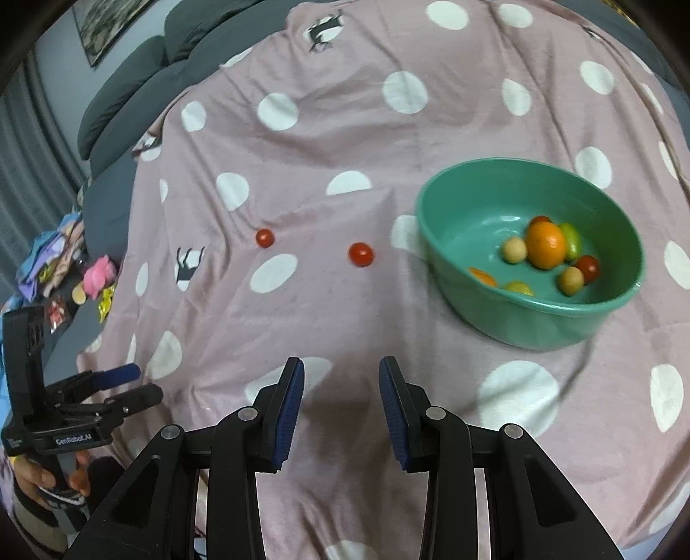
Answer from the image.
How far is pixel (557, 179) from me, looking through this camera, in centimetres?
19.0 centimetres
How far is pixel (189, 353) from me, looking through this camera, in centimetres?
27.5 centimetres
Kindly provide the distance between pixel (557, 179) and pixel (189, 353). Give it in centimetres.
45.8 centimetres
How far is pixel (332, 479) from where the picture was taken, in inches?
5.5 inches
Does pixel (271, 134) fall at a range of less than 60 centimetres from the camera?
Yep
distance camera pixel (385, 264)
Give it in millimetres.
250 millimetres
